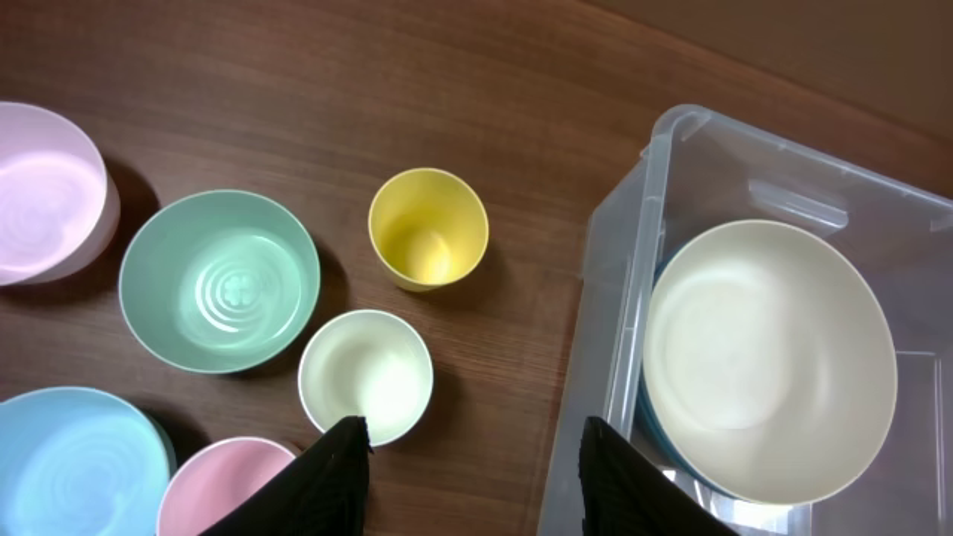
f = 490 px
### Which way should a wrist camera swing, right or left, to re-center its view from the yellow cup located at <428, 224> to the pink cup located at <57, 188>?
left

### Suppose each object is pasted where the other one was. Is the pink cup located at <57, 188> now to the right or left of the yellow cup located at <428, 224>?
right

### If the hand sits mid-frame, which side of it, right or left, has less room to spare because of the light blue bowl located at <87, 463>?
left

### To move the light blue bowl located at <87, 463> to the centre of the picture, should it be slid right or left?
right

